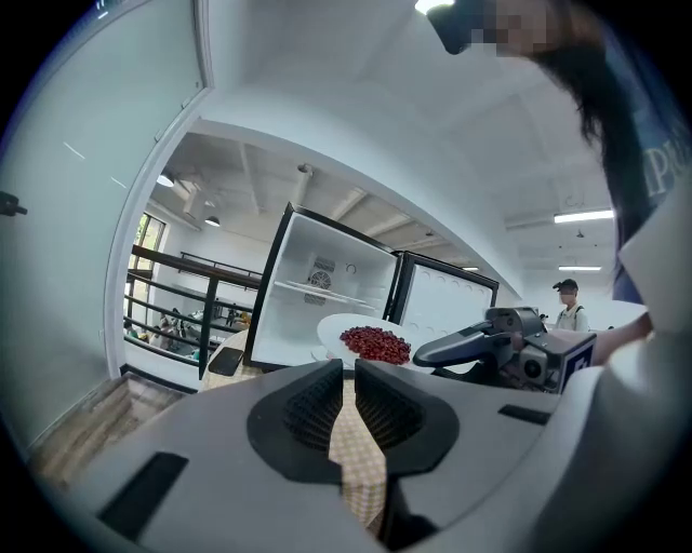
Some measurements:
Q1. Give me the range from the camera to the plate near (330,323).
(1) 1.1ft
(2) 0.7ft
A1. 2

Q2. Is the spot at (249,217) at less than 30ft from the camera?
(1) No
(2) Yes
A2. 2

Q3. What's the z-distance of the spot at (225,154) from the camera?
(1) 8.5ft
(2) 4.7ft
A3. 1

Q4. Distance of the spot at (482,180) from the lens?
(1) 7.9ft
(2) 5.0ft
(3) 19.7ft
(4) 12.4ft
A4. 1

